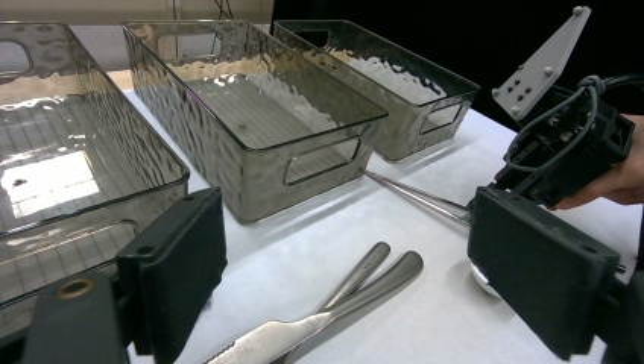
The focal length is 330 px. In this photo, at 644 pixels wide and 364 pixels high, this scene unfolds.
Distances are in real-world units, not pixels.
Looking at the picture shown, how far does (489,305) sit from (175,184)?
24.6cm

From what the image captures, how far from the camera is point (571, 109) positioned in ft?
0.810

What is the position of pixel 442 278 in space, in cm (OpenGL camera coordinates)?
(9.9, -7.9, -26.9)

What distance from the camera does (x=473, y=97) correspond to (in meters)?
0.429

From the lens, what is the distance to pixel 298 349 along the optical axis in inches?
7.98

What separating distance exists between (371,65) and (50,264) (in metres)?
0.487

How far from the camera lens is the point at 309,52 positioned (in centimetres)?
42.6

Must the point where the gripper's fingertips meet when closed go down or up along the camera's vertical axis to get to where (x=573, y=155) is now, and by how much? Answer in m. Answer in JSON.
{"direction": "up", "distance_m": 0.028}

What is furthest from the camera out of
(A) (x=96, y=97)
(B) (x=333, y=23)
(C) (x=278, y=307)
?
(B) (x=333, y=23)

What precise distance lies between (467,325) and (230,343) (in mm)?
167

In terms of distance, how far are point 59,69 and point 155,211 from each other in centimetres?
25.7

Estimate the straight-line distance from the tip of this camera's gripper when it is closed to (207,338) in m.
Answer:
0.143

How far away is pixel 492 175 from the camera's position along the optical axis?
1.362ft

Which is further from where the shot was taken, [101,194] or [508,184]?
[508,184]

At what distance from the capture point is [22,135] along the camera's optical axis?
0.946 feet

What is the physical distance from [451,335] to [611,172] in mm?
177

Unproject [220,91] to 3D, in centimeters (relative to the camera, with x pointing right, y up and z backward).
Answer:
(-13.1, 11.8, -42.6)

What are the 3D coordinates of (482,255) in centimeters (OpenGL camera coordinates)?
(4.5, -2.0, -9.1)

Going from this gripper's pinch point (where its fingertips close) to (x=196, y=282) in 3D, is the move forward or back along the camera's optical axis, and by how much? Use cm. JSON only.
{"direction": "back", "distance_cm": 3.5}

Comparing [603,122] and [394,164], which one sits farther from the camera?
[394,164]

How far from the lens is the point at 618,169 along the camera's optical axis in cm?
25.0

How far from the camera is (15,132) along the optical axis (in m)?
0.290

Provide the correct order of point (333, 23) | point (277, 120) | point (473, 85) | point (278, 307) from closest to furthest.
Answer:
point (278, 307), point (277, 120), point (473, 85), point (333, 23)

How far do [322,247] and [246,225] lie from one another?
0.212 feet

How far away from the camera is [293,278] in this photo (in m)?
0.240

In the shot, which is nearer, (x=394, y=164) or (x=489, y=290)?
(x=489, y=290)

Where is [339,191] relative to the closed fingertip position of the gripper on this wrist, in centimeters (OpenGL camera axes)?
(0.8, -0.2, -21.2)
